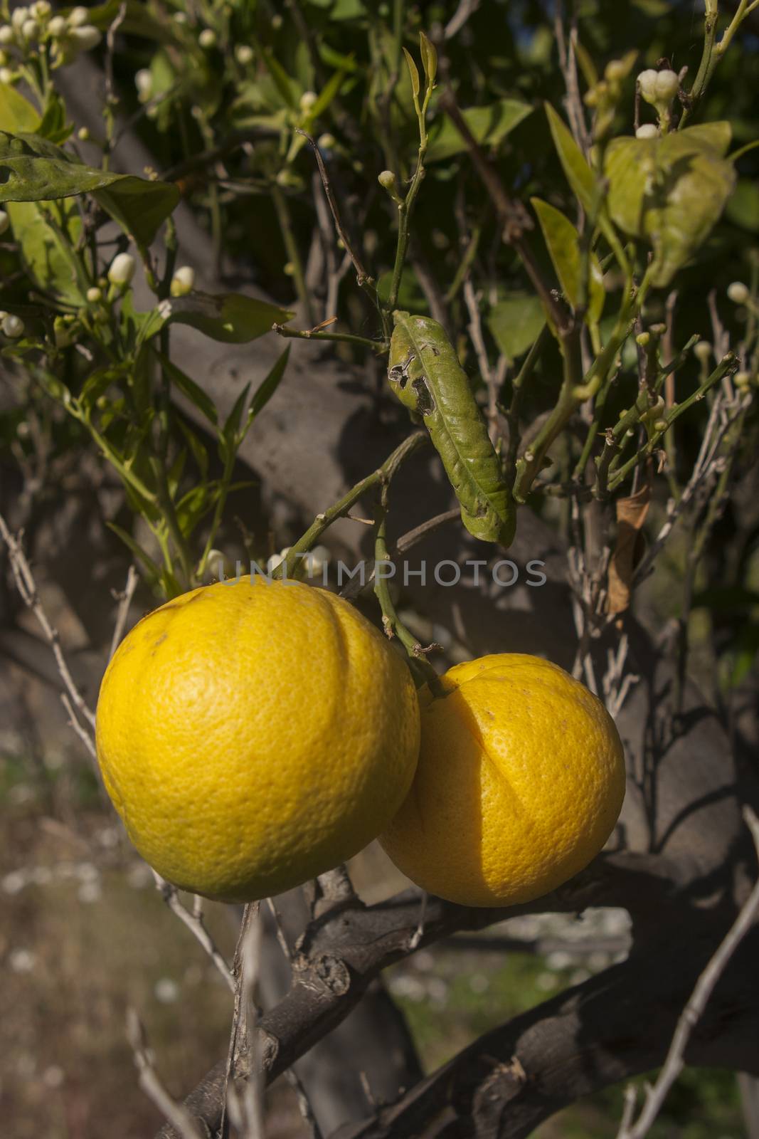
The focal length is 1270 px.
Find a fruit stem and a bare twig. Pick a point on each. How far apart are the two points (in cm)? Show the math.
Fruit stem: at (390, 611), depth ≈ 34.4 cm
Bare twig: at (336, 216), depth ≈ 31.6 cm
Difference in the image plane ≈ 10.0 cm
Depth difference = 34.4 - 31.6 = 2.8 cm
Total distance = √(difference in the image plane² + depth difference²) = √(10.0² + 2.8²) = 10.4 cm
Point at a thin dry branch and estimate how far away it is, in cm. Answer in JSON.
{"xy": [193, 926], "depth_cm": 40.7}
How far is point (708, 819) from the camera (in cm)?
48.0
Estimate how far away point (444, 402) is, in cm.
31.9
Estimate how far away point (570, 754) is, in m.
0.339
